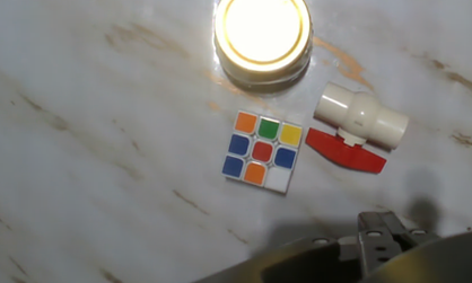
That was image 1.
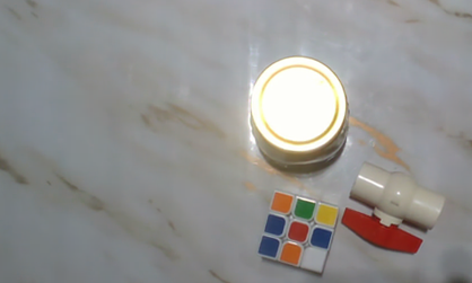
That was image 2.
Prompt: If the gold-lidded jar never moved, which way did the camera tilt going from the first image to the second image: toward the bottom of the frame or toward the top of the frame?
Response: Toward the top of the frame.

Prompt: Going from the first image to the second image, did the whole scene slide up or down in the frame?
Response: Down.

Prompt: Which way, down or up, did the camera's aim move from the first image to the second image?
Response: Up.

